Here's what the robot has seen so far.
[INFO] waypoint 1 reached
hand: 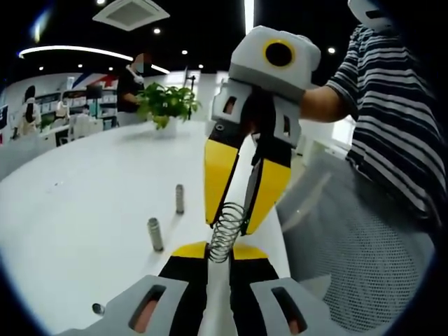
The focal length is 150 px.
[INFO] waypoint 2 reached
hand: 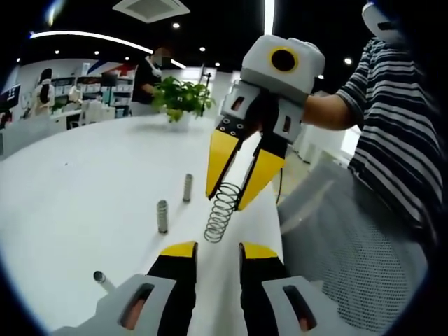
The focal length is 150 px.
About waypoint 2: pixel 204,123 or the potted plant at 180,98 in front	The potted plant at 180,98.
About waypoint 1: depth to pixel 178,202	25.0 centimetres.
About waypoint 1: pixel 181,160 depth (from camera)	50.5 centimetres.
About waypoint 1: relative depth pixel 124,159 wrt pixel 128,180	11.3 centimetres.
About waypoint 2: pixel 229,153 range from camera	10.3 centimetres.
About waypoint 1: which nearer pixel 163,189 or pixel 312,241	Pixel 312,241.
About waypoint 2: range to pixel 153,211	23.2 centimetres.
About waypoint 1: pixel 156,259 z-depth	16.3 centimetres.
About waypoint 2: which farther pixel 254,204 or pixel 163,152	Pixel 163,152.
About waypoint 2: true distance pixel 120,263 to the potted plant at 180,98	80.5 centimetres.
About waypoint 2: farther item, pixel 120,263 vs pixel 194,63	Pixel 194,63.
